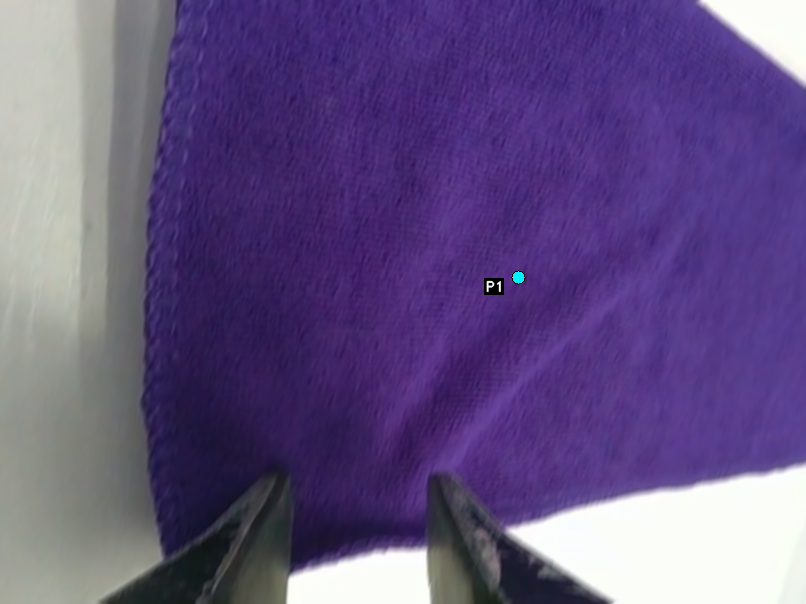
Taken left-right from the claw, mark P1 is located 0.04 m to the right.
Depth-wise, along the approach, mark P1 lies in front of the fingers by 0.06 m.
